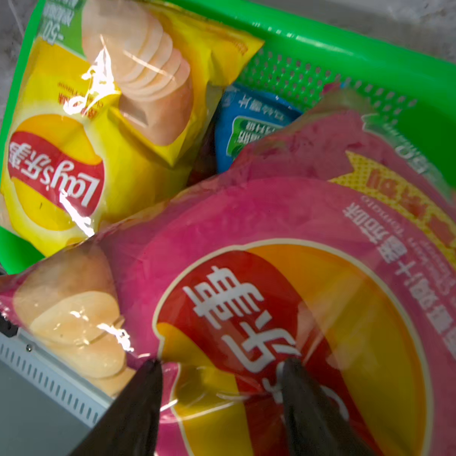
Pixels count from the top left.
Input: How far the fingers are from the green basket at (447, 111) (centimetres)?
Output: 19.3 centimetres
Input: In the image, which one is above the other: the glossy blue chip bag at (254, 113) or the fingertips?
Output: the glossy blue chip bag at (254, 113)
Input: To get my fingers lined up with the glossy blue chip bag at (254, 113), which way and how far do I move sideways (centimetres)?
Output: 2.3 centimetres to the right
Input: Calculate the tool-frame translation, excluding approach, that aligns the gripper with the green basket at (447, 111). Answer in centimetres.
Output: 13.8 centimetres to the right and 7.7 centimetres up
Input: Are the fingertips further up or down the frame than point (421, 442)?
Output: up
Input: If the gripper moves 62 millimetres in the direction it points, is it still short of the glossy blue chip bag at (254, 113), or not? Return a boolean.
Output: true
